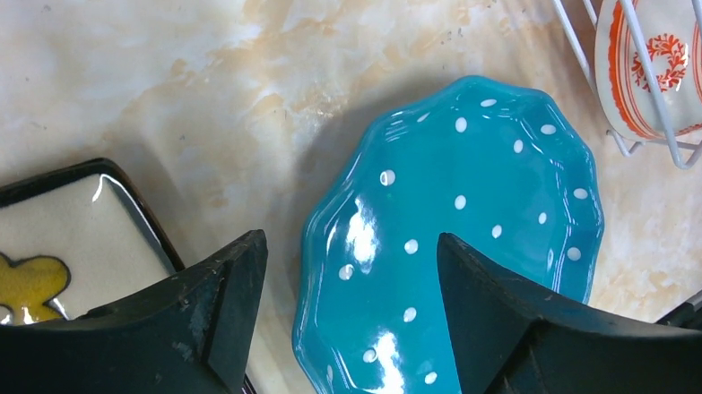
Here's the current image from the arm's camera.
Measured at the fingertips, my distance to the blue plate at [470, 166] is 3.5 in.
